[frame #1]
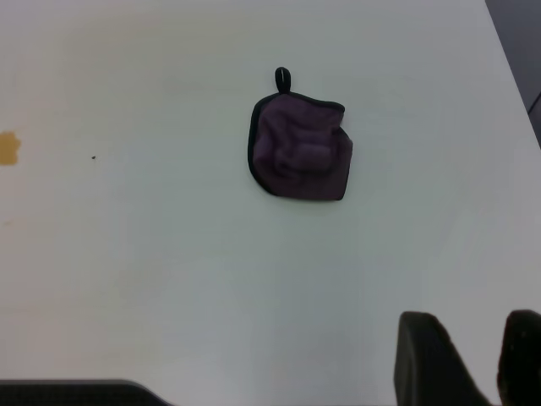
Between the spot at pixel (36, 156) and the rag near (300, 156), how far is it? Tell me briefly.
I'd say 29 centimeters.
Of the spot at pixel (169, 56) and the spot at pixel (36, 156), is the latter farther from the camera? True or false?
False
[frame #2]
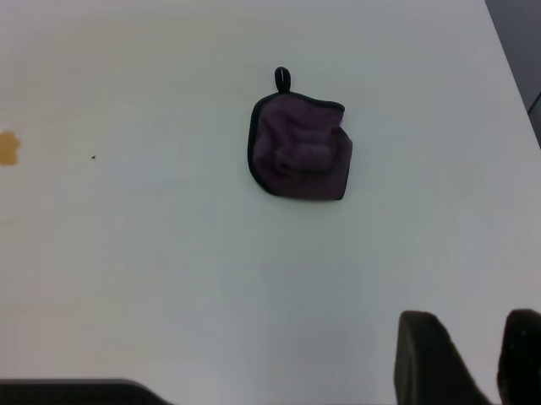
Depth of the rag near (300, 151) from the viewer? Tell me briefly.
The camera is 56 centimeters from the rag near (300, 151).
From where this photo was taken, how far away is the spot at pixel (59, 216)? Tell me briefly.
Around 54 centimeters.
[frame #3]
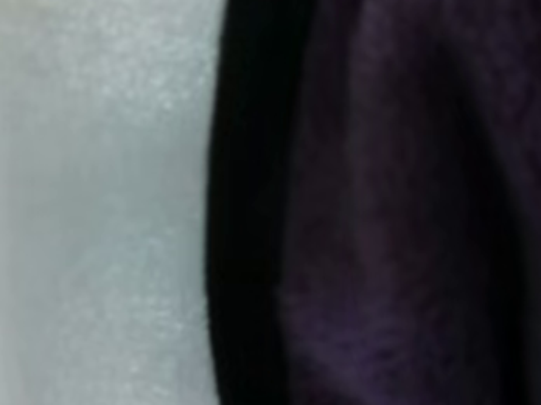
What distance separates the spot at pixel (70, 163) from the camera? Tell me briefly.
Close to 10 centimeters.
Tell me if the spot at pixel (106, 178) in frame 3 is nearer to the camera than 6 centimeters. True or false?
False
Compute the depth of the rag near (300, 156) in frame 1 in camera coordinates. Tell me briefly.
Close to 55 centimeters.
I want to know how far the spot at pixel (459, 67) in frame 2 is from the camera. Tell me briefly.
Looks like 67 centimeters.
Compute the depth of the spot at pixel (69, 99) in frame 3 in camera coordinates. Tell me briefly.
It's roughly 10 centimeters from the lens.
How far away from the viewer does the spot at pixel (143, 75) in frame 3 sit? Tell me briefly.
The depth is 10 centimeters.
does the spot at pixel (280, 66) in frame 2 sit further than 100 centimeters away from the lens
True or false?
False
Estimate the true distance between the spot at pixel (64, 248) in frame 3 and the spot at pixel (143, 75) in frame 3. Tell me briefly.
That's roughly 2 centimeters.
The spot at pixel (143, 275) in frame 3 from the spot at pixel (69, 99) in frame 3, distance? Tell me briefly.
I'd say 2 centimeters.
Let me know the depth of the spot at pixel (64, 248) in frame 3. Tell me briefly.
It's about 11 centimeters away.
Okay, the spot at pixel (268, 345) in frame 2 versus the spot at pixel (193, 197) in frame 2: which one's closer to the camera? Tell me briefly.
Should be the spot at pixel (268, 345) in frame 2.
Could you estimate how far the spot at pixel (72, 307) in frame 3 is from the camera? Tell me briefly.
Depth: 11 centimeters.
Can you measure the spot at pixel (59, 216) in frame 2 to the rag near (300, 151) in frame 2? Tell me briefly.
Around 26 centimeters, point to point.
